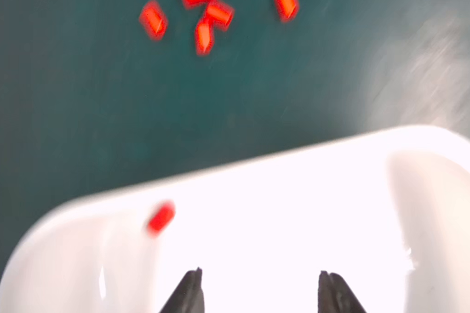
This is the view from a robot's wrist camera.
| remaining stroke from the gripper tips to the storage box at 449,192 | 81 mm |
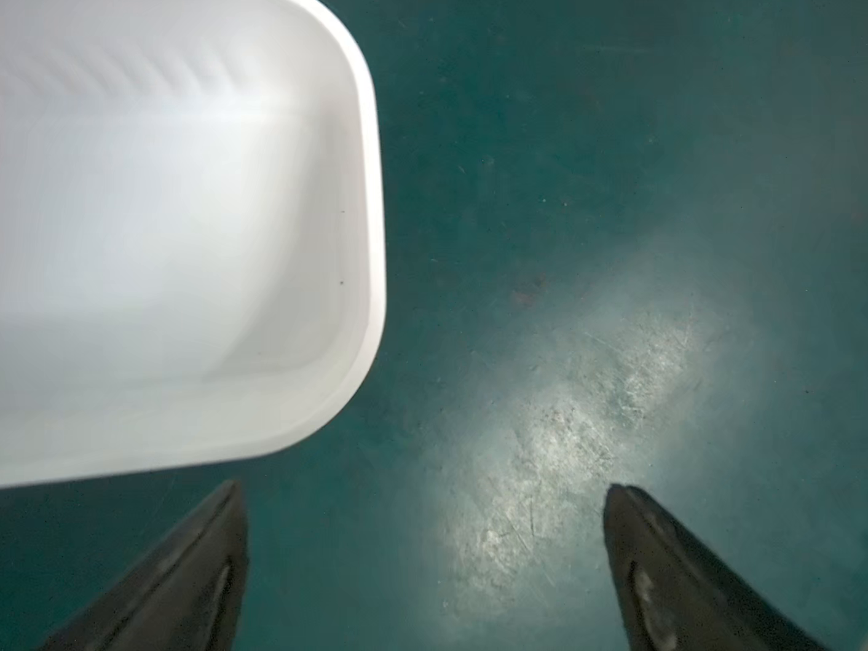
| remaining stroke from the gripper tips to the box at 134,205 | 127 mm |
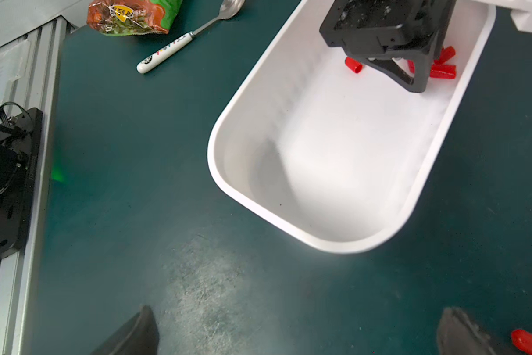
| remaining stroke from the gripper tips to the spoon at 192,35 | 388 mm |
